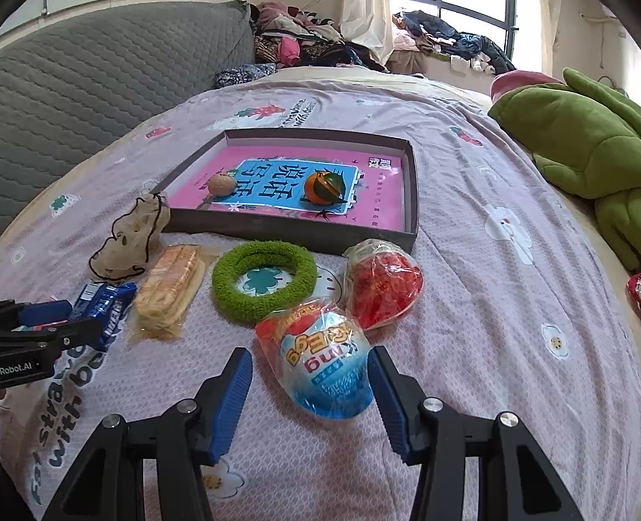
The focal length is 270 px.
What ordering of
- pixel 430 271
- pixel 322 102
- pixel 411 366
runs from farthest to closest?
pixel 322 102 → pixel 430 271 → pixel 411 366

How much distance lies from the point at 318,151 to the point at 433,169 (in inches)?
6.70

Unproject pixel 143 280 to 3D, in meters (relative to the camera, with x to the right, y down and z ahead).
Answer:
(-0.163, 0.015, 0.211)

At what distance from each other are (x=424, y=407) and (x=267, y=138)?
425 mm

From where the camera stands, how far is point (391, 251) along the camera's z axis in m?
0.168

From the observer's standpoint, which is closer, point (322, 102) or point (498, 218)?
point (498, 218)

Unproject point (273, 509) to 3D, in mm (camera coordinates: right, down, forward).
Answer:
(-23, 126, 92)

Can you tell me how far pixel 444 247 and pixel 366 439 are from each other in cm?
18.4

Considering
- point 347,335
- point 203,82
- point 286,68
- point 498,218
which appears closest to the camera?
point 347,335

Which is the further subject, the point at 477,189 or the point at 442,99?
the point at 442,99

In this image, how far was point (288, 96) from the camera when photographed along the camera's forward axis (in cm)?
63.6

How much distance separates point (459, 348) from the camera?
16.0 centimetres

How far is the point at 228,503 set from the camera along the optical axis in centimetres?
9.1

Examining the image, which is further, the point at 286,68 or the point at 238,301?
the point at 286,68

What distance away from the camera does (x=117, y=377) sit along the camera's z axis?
13.6 cm

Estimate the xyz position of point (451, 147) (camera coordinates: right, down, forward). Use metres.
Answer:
(0.232, -0.205, 0.410)

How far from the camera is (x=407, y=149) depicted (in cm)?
34.7

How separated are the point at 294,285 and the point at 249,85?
3.023 ft

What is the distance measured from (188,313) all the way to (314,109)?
531 millimetres

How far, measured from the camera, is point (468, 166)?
36.3 cm

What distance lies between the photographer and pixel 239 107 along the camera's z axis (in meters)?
0.585

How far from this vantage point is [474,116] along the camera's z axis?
529 mm

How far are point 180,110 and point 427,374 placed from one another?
0.881m
